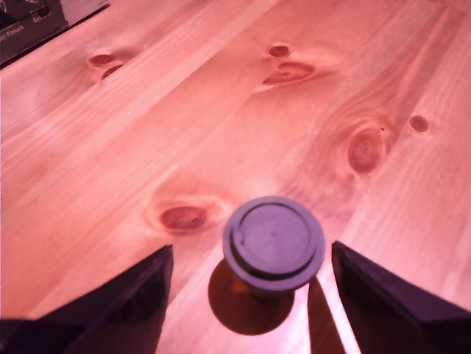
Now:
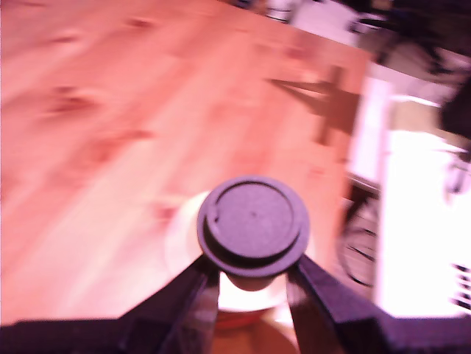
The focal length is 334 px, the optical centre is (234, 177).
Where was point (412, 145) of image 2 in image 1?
out of view
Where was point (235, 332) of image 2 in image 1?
out of view
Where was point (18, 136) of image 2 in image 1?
[230, 118]
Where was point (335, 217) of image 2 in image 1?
out of view
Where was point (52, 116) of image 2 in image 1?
[273, 89]
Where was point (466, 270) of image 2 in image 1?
out of view
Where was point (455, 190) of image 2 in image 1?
out of view
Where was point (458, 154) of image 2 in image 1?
out of view
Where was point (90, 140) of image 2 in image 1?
[338, 130]
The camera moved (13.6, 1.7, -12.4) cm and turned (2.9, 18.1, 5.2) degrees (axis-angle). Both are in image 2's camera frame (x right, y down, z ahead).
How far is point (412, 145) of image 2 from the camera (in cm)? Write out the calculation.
Match in image 1: out of view, so can't triangulate
Estimated depth: about 41.0 cm
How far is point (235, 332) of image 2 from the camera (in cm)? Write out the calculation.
Match in image 1: out of view, so can't triangulate
Estimated depth: about 24.1 cm
